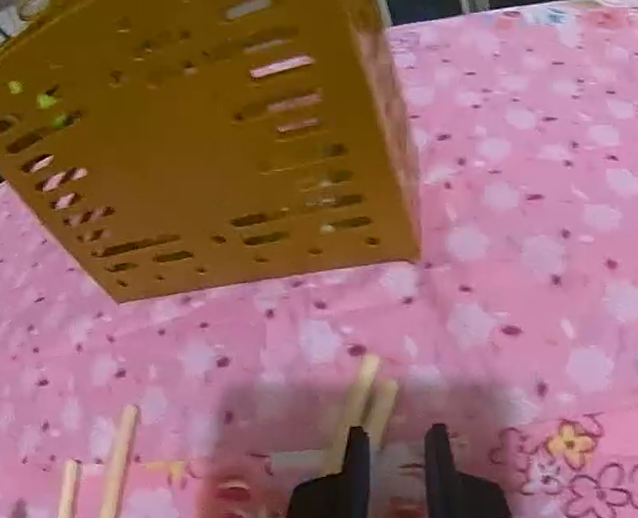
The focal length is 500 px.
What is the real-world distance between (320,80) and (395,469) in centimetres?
11.4

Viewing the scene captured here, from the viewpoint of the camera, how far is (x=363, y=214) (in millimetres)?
173

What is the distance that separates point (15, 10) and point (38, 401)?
1.365m

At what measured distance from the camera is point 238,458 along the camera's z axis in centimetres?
15.3

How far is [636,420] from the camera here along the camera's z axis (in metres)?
0.115

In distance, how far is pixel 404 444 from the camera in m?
0.138

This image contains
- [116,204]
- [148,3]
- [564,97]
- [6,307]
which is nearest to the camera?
[148,3]

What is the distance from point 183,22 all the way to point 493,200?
0.433 ft

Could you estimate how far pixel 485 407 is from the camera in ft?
0.447

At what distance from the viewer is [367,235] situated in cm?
18.0

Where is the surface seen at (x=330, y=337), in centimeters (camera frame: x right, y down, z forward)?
(0.4, 2.7, 17.2)

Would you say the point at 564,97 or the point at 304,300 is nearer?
the point at 304,300

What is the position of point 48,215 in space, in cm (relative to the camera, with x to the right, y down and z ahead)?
(-11.6, -2.1, 19.0)

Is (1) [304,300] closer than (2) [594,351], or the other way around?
(2) [594,351]

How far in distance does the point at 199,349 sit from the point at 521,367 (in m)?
0.121

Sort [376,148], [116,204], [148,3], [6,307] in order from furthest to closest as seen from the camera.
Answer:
1. [6,307]
2. [116,204]
3. [376,148]
4. [148,3]

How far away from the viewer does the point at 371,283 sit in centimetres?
18.2

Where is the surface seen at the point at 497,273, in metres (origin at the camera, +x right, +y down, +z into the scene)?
(0.062, 0.004, 0.166)

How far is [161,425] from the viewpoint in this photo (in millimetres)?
173

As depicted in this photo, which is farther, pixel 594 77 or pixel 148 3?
pixel 594 77

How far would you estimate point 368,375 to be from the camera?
15.7cm

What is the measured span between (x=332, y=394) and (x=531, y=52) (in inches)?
9.03

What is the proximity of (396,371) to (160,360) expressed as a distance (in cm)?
9.9
